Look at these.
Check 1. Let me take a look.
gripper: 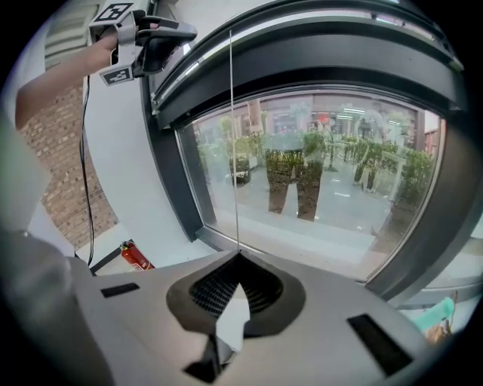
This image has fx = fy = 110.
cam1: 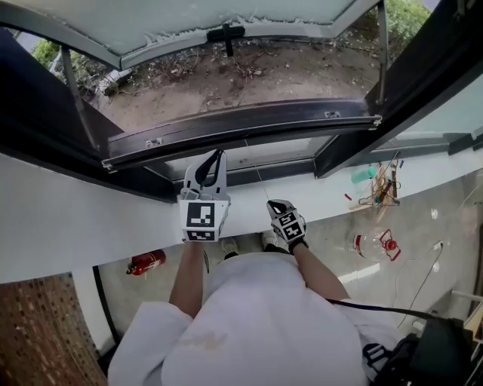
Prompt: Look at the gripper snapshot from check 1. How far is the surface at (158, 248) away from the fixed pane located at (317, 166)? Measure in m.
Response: 0.804 m

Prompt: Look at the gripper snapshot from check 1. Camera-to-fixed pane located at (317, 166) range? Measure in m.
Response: 0.263 m

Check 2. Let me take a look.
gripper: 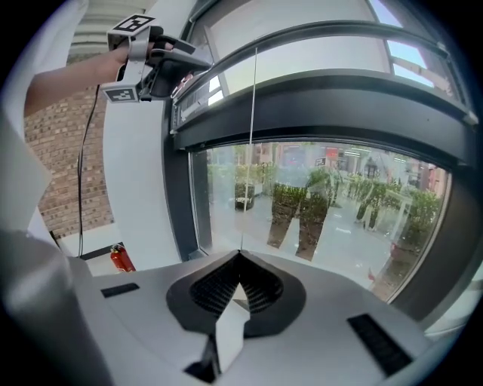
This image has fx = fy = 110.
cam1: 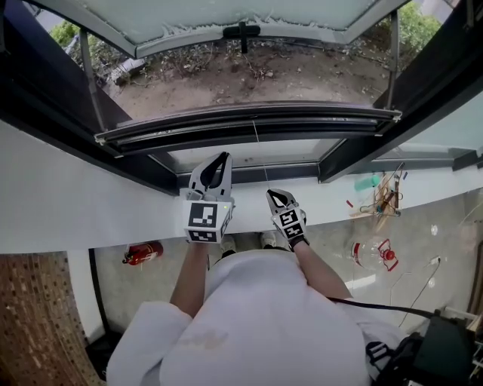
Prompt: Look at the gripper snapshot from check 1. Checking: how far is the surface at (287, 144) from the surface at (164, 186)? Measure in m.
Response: 0.532 m

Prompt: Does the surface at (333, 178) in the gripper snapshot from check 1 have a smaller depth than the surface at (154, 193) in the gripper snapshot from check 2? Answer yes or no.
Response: yes

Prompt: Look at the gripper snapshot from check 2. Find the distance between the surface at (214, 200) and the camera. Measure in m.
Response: 0.537 m

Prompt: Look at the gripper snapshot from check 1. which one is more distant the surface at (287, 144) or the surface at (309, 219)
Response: the surface at (309, 219)

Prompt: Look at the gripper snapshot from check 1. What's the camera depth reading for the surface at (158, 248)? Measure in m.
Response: 0.527 m

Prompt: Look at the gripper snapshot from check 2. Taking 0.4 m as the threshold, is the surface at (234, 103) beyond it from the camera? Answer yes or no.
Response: no

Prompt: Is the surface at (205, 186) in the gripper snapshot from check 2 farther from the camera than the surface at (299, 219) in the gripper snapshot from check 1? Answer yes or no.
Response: yes

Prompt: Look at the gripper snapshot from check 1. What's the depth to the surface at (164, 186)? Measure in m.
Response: 0.480 m

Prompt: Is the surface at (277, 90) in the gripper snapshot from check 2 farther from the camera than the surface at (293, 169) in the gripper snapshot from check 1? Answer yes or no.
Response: no

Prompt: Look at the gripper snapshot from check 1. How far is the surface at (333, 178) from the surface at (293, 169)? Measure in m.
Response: 0.111 m

